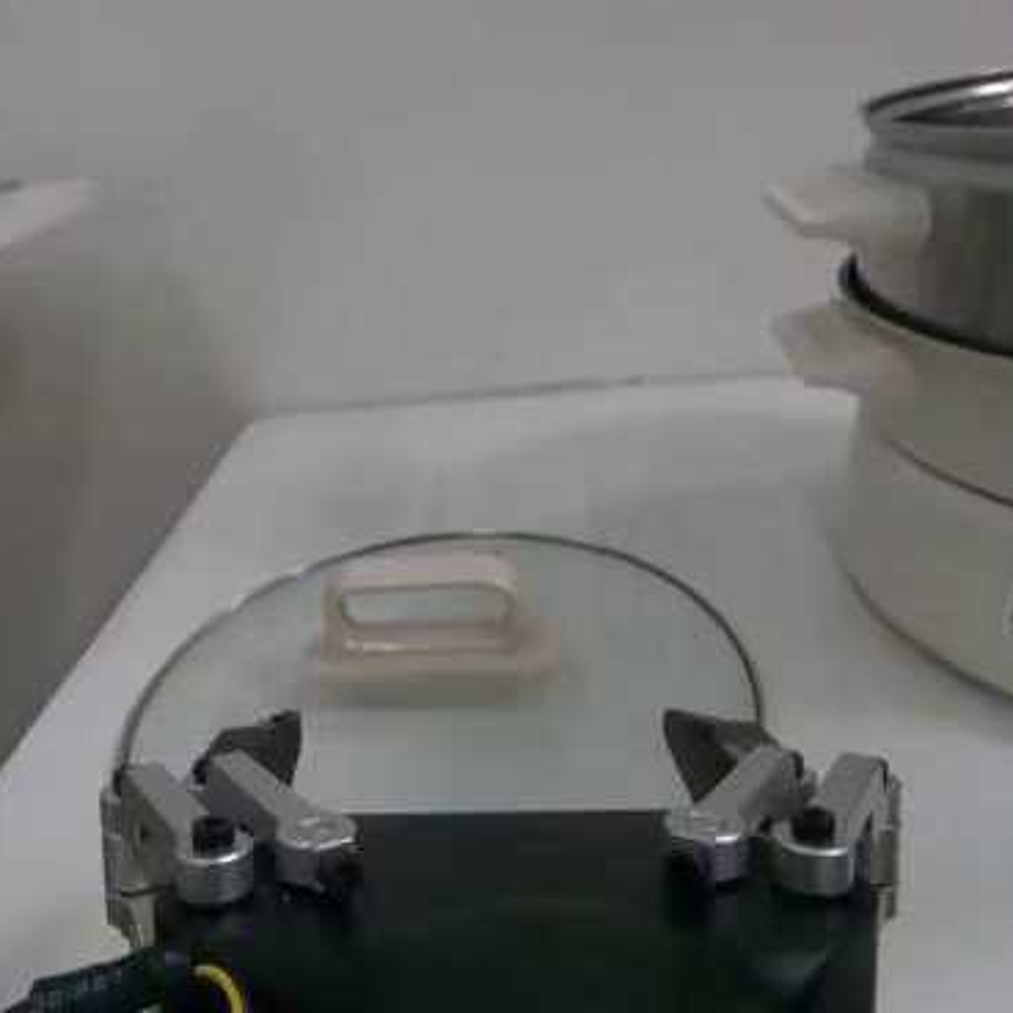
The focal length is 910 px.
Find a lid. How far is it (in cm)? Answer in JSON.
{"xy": [518, 722], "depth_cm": 39.5}
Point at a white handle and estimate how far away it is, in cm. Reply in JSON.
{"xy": [849, 205], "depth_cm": 34.3}
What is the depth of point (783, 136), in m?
0.638
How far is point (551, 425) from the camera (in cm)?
67.6
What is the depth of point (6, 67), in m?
0.668
